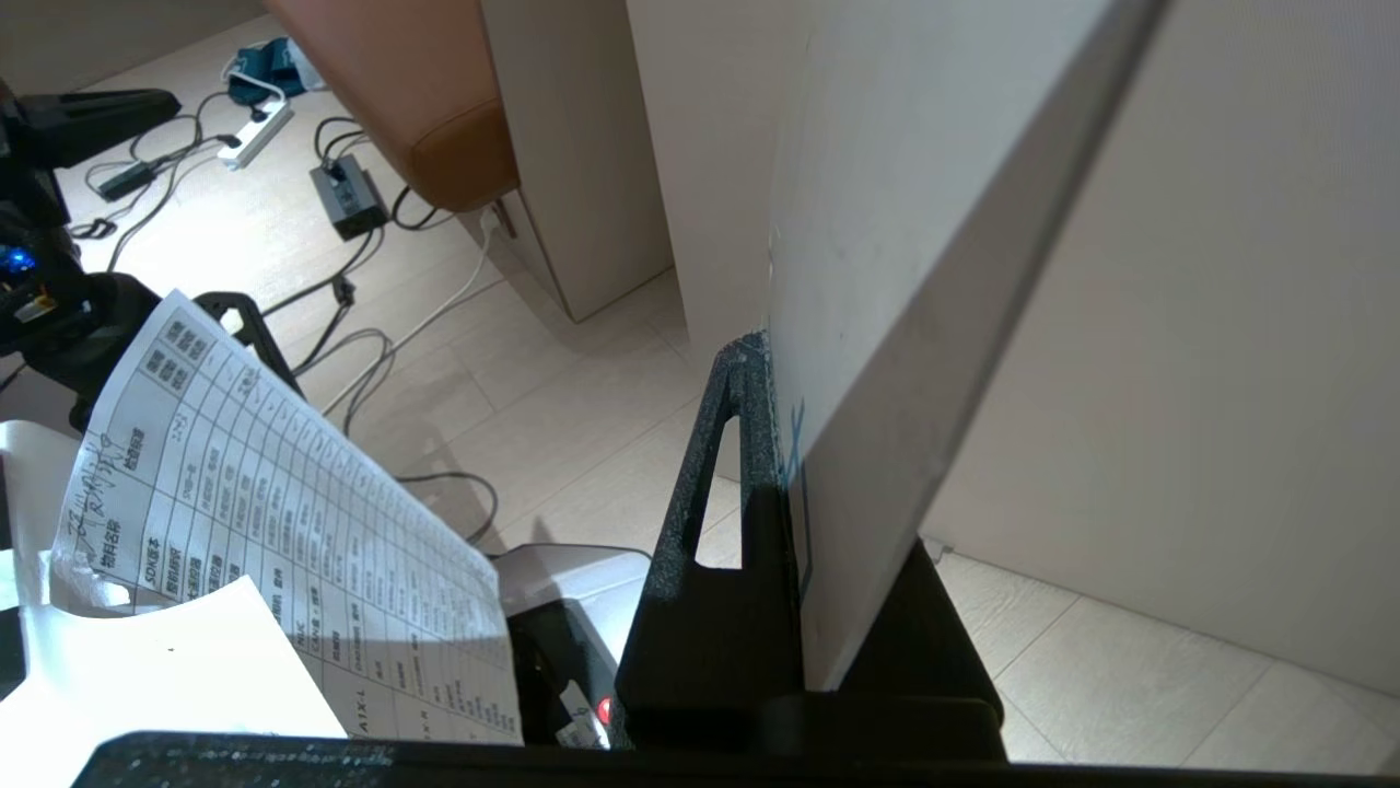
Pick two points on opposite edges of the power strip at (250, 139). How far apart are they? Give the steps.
Real size ≈ 22.0 cm
Endpoints: (225, 165), (286, 104)
Apparent size = √((286 - 225)² + (165 - 104)²) = 86 px
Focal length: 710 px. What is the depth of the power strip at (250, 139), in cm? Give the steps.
Distance = focal length × real size / apparent size = 710 × 22.0 / 86 = 181.6 cm
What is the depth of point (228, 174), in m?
1.688
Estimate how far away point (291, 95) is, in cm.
182.1
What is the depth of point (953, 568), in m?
0.961
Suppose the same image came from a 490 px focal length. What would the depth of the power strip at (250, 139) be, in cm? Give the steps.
Distance = focal length × real size / apparent size = 490 × 22.0 / 86 = 125.3 cm
